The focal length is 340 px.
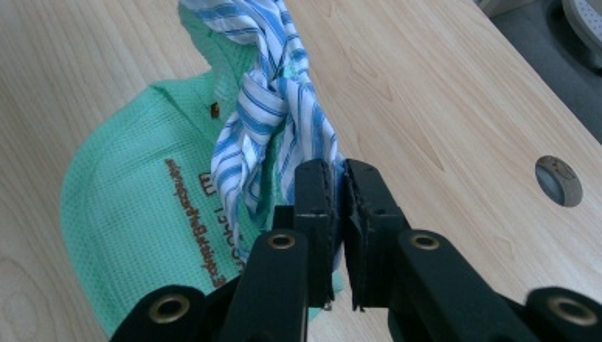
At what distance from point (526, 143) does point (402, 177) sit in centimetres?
14.0

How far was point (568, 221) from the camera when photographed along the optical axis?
278 mm

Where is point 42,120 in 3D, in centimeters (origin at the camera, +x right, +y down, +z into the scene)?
(-16.0, -3.1, 20.9)

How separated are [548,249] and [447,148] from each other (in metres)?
0.109

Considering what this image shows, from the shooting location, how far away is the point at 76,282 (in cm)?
18.0

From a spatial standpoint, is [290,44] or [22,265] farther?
[22,265]

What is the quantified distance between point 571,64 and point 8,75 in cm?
171.3

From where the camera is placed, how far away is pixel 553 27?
1.391 m

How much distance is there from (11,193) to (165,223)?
0.085m

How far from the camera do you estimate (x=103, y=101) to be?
223mm

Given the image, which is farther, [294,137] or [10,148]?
[10,148]

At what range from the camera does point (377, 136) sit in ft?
0.872

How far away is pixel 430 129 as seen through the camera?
281 mm

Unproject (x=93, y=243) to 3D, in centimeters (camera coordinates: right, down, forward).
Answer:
(-11.4, 4.0, 18.7)

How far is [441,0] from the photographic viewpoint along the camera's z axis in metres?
0.358

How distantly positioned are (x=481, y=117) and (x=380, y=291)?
0.279 metres

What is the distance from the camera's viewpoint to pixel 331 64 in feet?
0.930

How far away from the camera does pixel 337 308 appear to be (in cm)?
20.7

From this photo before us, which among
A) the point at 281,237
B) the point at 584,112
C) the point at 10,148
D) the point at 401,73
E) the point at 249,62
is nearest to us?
the point at 281,237

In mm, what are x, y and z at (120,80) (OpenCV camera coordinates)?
(-125, -63, 232)

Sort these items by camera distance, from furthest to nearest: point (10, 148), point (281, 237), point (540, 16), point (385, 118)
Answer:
1. point (540, 16)
2. point (385, 118)
3. point (10, 148)
4. point (281, 237)

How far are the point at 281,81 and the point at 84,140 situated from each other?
0.171m

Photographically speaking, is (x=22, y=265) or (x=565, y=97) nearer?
(x=22, y=265)
